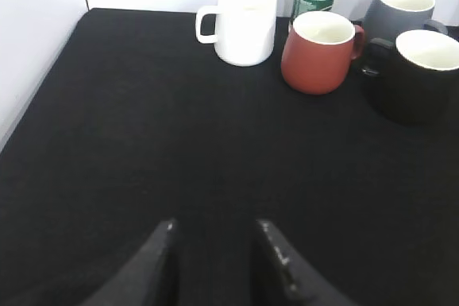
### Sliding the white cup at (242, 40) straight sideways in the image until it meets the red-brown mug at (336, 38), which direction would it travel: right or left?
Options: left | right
right

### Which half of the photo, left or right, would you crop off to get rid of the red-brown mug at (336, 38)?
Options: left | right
right

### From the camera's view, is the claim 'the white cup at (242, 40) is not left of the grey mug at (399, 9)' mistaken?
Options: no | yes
yes

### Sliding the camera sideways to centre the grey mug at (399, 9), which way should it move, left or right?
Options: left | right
right

